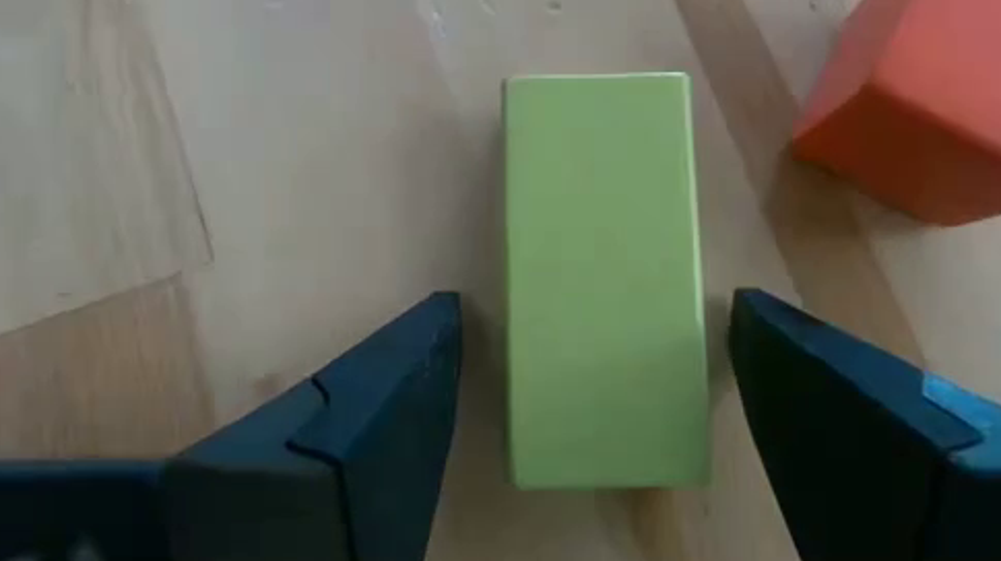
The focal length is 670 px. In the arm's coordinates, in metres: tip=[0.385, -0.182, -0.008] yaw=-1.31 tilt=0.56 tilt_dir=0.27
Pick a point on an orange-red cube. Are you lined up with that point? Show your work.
Orange-red cube: at (966, 75)
Spot straight below the gripper: (607, 318)
Error right in the picture ≈ 0.044 m
Error up in the picture ≈ 0.030 m
Picture right, in the arm's axes = (cos(yaw), sin(yaw)) = (cos(-1.31), sin(-1.31)) = (0.258, -0.966)
Picture up, in the arm's axes = (-sin(yaw), cos(yaw)) = (0.966, 0.258)
Move = error right × picture right + error up × picture up = 0.044 × (0.258, -0.966) + 0.030 × (0.966, 0.258) = (0.040, -0.035) m
Goal = tip + move = (0.385, -0.182) + (0.040, -0.035) = (0.425, -0.217) m
Distance to move = √(0.040² + (-0.035)²) = 0.053 m
Lined up (within 0.02 m)? 0.053 ≥ 0.02, so no
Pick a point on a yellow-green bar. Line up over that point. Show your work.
Yellow-green bar: at (601, 277)
Spot straight below the gripper: (607, 318)
Error right in the picture ≈ -0.002 m
Error up in the picture ≈ 0.005 m
Picture right, in the arm's axes = (cos(yaw), sin(yaw)) = (cos(-1.31), sin(-1.31)) = (0.258, -0.966)
Picture up, in the arm's axes = (-sin(yaw), cos(yaw)) = (0.966, 0.258)
Move = error right × picture right + error up × picture up = -0.002 × (0.258, -0.966) + 0.005 × (0.966, 0.258) = (0.004, 0.003) m
Goal = tip + move = (0.385, -0.182) + (0.004, 0.003) = (0.389, -0.179) m
Distance to move = √(0.004² + 0.003²) = 0.005 m
Lined up before moving (within 0.02 m)? 0.005 < 0.02, so yes
